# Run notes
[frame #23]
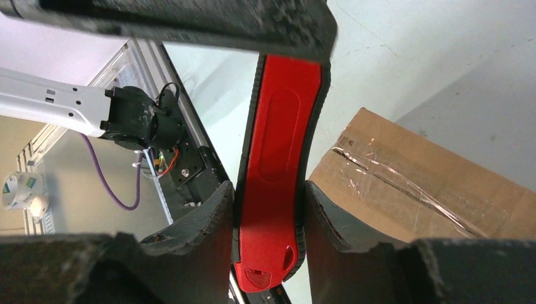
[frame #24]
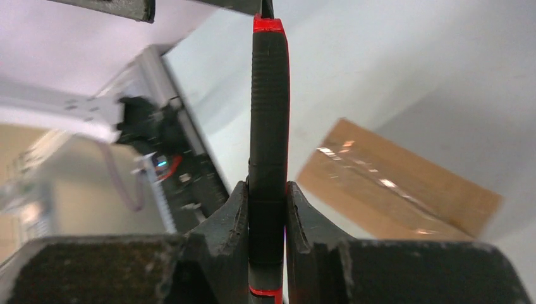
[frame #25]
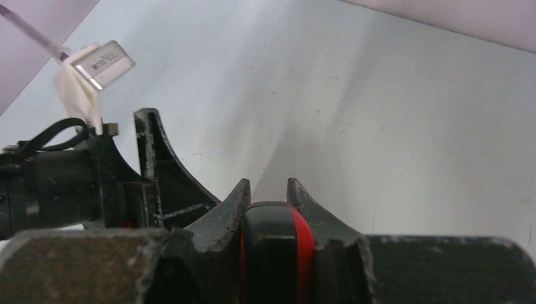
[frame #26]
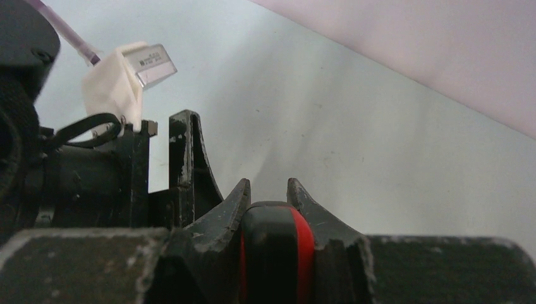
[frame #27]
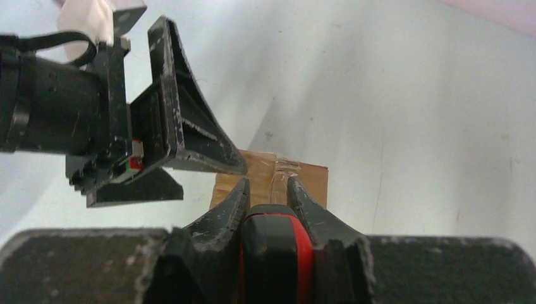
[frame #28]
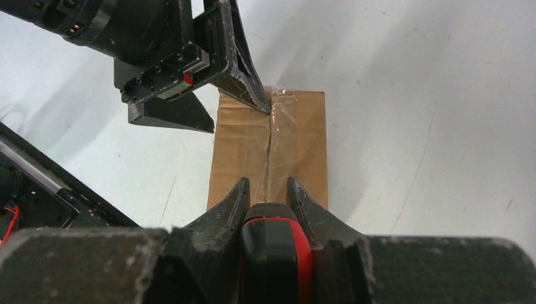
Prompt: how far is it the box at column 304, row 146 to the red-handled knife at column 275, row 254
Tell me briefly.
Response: About 18.0cm, straight-line.

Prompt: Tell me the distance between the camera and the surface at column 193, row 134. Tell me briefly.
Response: Estimated at 36.6cm.

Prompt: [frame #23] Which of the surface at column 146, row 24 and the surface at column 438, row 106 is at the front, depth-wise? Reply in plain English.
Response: The surface at column 146, row 24, by the look of it.

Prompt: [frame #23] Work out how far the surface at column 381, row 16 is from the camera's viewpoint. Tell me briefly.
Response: Depth: 38.8cm.

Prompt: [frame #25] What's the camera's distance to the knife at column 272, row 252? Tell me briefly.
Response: About 7.2cm from the camera.

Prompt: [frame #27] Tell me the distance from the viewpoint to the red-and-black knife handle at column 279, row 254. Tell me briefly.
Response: It's about 6.9cm away.

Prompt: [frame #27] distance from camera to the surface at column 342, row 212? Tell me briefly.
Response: That's 35.5cm.

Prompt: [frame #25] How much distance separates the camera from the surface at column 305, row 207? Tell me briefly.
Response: Somewhere near 10.1cm.

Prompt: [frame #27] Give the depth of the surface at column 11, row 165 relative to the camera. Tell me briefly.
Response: Estimated at 32.7cm.

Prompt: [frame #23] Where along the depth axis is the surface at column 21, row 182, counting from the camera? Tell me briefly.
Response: It's 68.0cm away.

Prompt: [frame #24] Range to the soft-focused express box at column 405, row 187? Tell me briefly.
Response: I'd estimate 27.8cm.

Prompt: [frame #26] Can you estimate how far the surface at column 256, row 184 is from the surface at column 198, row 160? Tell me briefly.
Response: My estimate is 21.5cm.

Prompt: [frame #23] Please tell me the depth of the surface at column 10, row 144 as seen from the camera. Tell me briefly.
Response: The depth is 77.4cm.

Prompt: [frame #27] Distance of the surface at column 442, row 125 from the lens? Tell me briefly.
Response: Maybe 43.2cm.

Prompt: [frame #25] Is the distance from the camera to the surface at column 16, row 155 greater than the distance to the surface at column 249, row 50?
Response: no

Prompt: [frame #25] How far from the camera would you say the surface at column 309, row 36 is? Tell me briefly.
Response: 51.0cm or so.

